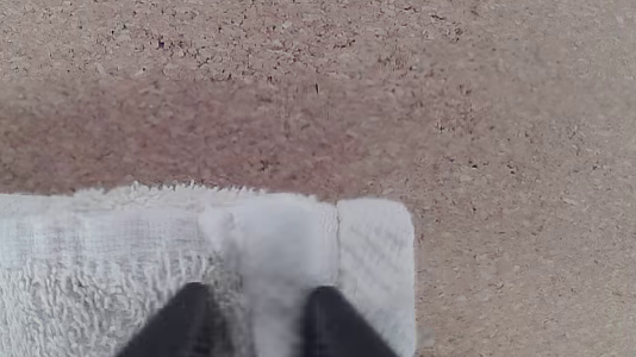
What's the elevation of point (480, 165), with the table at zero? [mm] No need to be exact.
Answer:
0
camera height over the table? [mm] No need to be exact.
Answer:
139
